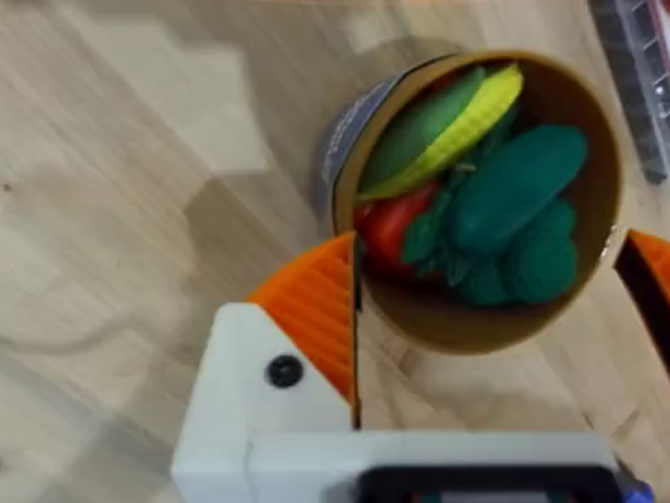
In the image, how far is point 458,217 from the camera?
0.22 m

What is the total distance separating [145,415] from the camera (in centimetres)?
29.8

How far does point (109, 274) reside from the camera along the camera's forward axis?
0.27m

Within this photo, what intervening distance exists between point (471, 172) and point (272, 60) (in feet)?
0.38

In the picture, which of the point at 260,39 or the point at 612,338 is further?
the point at 612,338

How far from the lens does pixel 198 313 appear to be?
0.29 meters

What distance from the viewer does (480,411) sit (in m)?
0.37

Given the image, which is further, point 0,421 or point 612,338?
point 612,338

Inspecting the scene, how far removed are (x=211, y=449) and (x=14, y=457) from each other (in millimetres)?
250

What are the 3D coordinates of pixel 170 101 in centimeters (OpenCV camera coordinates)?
(-7.9, -7.3, 25.4)

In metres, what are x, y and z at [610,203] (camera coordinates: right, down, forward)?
(0.133, -0.023, 0.237)

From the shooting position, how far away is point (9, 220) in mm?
250

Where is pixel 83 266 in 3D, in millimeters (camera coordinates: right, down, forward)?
(-126, 7, 265)

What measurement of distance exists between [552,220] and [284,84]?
0.491ft

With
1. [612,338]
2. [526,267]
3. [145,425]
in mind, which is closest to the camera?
[526,267]

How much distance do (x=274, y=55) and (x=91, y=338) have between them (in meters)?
0.17

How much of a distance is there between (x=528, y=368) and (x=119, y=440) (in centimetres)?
28.0

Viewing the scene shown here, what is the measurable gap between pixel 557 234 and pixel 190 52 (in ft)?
0.63

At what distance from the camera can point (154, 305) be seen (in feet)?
0.92

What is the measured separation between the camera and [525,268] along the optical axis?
0.23m

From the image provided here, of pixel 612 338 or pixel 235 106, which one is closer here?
pixel 235 106

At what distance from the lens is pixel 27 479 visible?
0.950 ft

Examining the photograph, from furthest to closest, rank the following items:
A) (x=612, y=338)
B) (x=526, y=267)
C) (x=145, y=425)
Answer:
(x=612, y=338) > (x=145, y=425) > (x=526, y=267)
